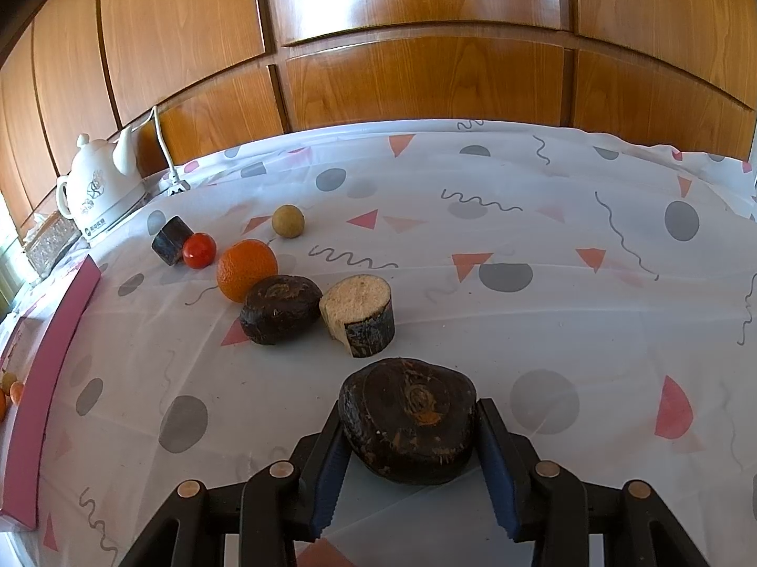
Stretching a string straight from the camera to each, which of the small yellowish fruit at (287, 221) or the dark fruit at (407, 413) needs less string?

The dark fruit

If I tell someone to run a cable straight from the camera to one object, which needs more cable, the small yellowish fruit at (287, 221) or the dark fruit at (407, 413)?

The small yellowish fruit

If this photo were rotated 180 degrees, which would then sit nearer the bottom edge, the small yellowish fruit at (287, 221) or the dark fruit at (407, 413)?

The small yellowish fruit

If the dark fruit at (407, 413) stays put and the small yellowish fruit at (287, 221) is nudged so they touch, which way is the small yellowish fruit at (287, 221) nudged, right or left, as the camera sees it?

Right

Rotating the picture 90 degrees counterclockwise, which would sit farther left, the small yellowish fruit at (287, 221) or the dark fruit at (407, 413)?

The small yellowish fruit

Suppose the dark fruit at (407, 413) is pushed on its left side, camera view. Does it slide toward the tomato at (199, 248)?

No

